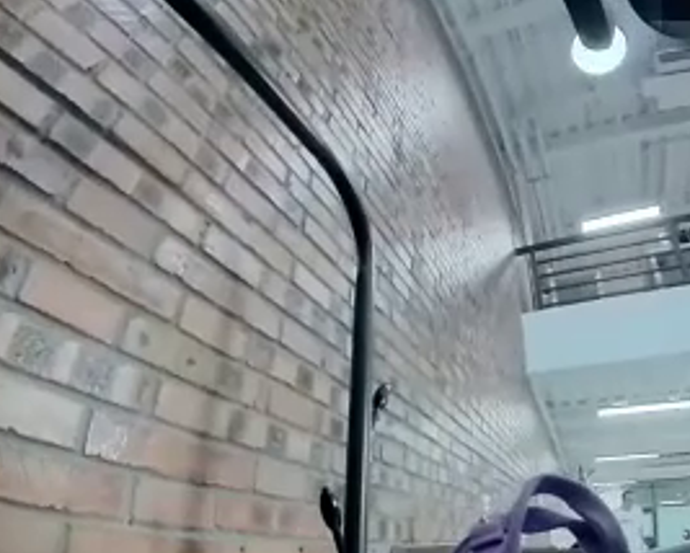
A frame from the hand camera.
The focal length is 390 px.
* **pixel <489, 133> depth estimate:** 468 centimeters
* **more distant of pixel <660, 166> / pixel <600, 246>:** pixel <660, 166>
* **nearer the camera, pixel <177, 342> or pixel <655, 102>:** pixel <177, 342>
